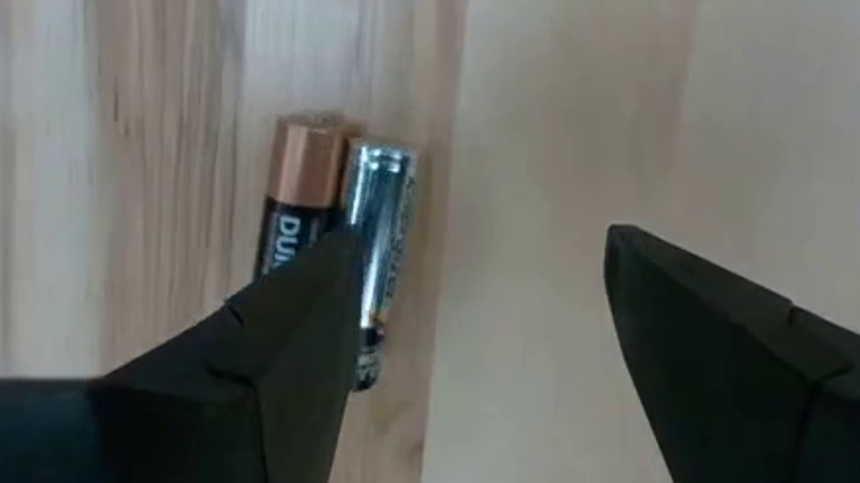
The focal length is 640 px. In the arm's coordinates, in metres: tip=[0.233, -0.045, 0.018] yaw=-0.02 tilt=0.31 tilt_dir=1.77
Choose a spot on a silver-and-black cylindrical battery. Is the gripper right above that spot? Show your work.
Silver-and-black cylindrical battery: at (379, 181)
Spot straight below the gripper: (479, 243)
Offset right in the picture ≈ -0.018 m
Offset up in the picture ≈ 0.014 m
Picture right, in the arm's axes = (cos(yaw), sin(yaw)) = (cos(-0.02), sin(-0.02)) = (1.000, -0.020)
Picture up, in the arm's axes = (-sin(yaw), cos(yaw)) = (0.020, 1.000)
Move = offset right * picture right + offset up * picture up = -0.018 * (1.000, -0.020) + 0.014 * (0.020, 1.000) = (-0.018, 0.014) m
New position = tip + move = (0.233, -0.045) + (-0.018, 0.014) = (0.215, -0.031) m
Length of the move = sqrt((-0.018)^2 + 0.014^2) = 0.023 m
Lined up (within 0.02 m)? 0.023 >= 0.02, so no
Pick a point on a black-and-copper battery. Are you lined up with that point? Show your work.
Black-and-copper battery: at (309, 146)
Spot straight below the gripper: (479, 243)
Offset right in the picture ≈ -0.032 m
Offset up in the picture ≈ 0.019 m
Picture right, in the arm's axes = (cos(yaw), sin(yaw)) = (cos(-0.02), sin(-0.02)) = (1.000, -0.020)
Picture up, in the arm's axes = (-sin(yaw), cos(yaw)) = (0.020, 1.000)
Move = offset right * picture right + offset up * picture up = -0.032 * (1.000, -0.020) + 0.019 * (0.020, 1.000) = (-0.032, 0.020) m
New position = tip + move = (0.233, -0.045) + (-0.032, 0.020) = (0.201, -0.025) m
Length of the move = sqrt((-0.032)^2 + 0.020^2) = 0.038 m
Lined up (within 0.02 m)? 0.038 >= 0.02, so no
